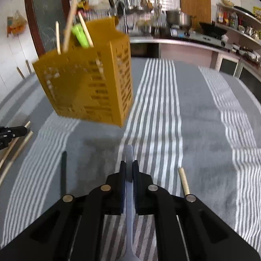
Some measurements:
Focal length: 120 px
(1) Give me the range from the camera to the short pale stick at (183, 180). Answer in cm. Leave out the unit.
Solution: 13.7
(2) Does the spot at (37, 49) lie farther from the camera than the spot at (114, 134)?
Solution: yes
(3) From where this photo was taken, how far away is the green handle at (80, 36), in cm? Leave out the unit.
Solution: 14.3
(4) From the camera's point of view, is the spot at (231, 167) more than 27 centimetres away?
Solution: no
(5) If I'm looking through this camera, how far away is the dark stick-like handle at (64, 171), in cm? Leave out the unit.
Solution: 15.8
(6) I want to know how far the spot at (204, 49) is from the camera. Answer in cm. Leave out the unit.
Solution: 77.8
